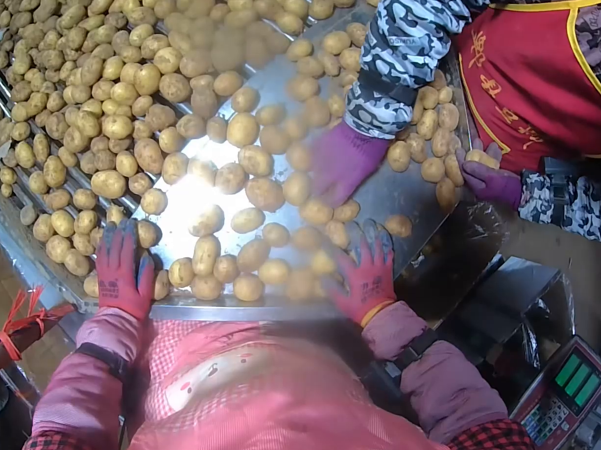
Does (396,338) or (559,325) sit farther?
(559,325)

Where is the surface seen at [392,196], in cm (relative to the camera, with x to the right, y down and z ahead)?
(16.4, -5.3, 52.6)

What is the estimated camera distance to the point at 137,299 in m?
0.40

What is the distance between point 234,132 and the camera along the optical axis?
44.0 centimetres

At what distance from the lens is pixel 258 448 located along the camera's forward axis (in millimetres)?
129

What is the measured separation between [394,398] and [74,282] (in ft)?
1.87

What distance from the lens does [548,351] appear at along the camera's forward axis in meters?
0.89

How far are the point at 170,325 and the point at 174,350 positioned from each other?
5.0 centimetres

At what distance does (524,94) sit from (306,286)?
44.4cm

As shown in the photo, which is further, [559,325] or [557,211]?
[559,325]

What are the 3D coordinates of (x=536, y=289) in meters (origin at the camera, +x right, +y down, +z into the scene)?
(0.800, 0.197, 0.776)

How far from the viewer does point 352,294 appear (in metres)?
0.45

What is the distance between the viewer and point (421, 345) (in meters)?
0.38

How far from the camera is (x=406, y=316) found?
1.350 ft

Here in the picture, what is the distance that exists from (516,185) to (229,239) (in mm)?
489

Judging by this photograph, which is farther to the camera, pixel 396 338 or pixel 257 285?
pixel 257 285

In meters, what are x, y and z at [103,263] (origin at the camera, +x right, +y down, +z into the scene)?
(-0.308, 0.053, 0.397)

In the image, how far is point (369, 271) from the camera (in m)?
0.45

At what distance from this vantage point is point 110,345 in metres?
0.32

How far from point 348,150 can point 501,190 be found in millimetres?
271

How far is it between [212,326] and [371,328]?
0.27 m
